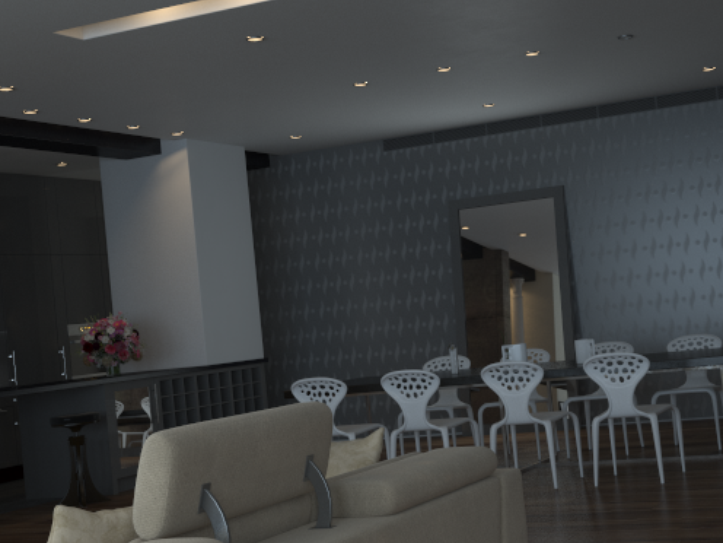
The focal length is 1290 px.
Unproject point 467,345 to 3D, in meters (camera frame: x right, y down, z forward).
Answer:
(1.02, 0.71, 12.48)

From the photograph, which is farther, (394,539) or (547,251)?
(547,251)

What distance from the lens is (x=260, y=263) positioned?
542 inches

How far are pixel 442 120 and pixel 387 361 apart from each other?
2.54 m

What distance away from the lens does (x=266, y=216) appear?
13.7 m

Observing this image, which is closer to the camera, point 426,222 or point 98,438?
point 98,438

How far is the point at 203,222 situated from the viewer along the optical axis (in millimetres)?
12063

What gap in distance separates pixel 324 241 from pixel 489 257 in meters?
1.87

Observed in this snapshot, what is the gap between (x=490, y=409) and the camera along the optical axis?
1231 cm

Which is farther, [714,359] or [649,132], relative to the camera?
[649,132]

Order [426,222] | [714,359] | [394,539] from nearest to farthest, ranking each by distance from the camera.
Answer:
[394,539] → [714,359] → [426,222]

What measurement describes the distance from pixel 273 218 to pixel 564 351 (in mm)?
3534

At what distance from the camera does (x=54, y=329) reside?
1356cm

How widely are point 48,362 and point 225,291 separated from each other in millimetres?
2315

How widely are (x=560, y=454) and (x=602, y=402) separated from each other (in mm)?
2127

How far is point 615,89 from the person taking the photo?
36.7 feet

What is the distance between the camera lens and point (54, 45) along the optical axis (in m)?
8.00

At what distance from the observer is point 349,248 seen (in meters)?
13.3

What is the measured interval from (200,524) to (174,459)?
0.79 feet

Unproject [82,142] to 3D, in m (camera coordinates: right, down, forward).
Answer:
(-2.32, -1.08, 11.16)

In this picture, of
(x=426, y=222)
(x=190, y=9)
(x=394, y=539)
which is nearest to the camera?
(x=394, y=539)

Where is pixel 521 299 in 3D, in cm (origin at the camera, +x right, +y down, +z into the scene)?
(152, 27, 1225)

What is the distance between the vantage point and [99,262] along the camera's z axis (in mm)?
14263
